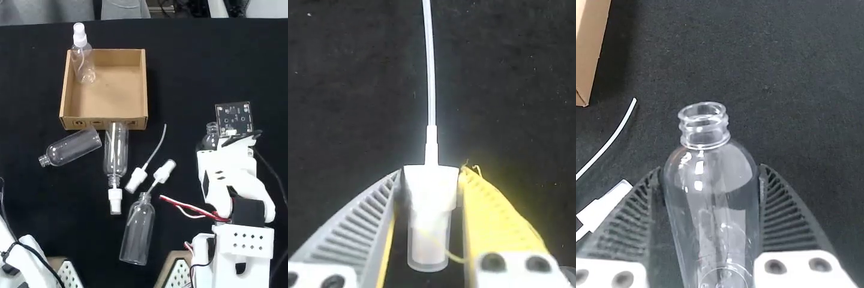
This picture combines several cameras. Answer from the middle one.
> What distance separates the spot at <324, 42> from the matte black table located at <549, 90>? [metres] Leave out the unit.
0.141
> Please tell me the depth of the spot at <512, 108> as seen from the camera. [metres] Leave out the unit.
0.174
> Please give distance of the spot at <402, 143> from the spot at <499, 239>. [metres] Leave out the unit.
0.083
> What is the direct line distance between the spot at <503, 259> and the spot at <293, 231>? [metres] Leave out the unit.
0.117
> Which one is deeper in the image, the spot at <327, 80> or the matte black table located at <549, 90>?
matte black table located at <549, 90>
> Which object lies further away from the lens, the spot at <293, 231> or the spot at <499, 239>?
spot at <293, 231>
